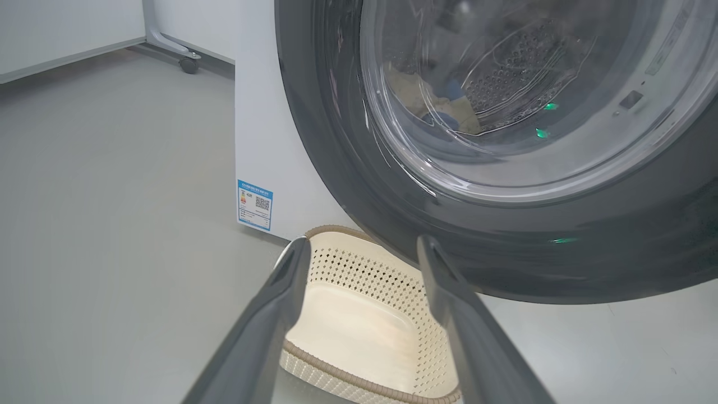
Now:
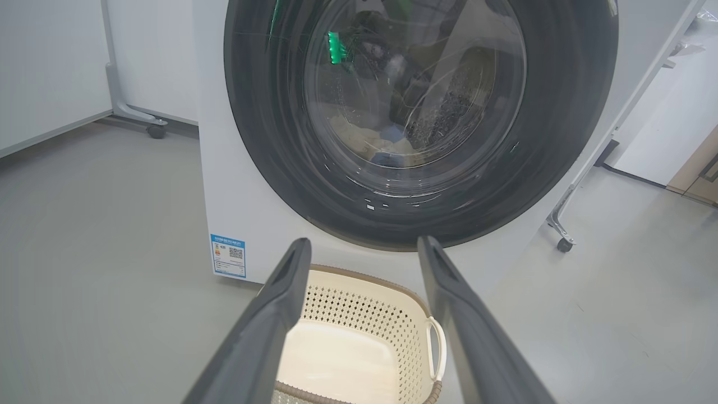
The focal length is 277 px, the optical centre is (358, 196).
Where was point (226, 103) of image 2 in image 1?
[272, 27]
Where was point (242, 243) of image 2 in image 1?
[270, 194]
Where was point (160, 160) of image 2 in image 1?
[191, 97]
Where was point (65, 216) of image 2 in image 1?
[92, 142]
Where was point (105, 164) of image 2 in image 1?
[135, 94]
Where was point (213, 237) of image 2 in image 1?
[240, 182]
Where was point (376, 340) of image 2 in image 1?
[397, 315]
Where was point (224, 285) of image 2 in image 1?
[247, 235]
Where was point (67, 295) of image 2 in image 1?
[89, 223]
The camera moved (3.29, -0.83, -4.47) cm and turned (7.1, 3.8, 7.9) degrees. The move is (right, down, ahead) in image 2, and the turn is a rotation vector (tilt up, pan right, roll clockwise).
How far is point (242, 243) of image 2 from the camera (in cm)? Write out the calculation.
Match in image 1: (270, 194)
Lens distortion: small
Without the rotation = (270, 194) rotated by (-7.1, -3.8, -7.9) degrees = (251, 243)
Parallax in x = 251 − 242 = 9 px, too small to triangulate
Estimated depth ≈ 43.7 cm
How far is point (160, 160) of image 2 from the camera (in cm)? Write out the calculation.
Match in image 1: (191, 97)
Lens distortion: small
Without the rotation = (191, 97) rotated by (-7.1, -3.8, -7.9) degrees = (161, 156)
Parallax in y = 156 − 160 = -4 px, too small to triangulate
Estimated depth ≈ 78.7 cm
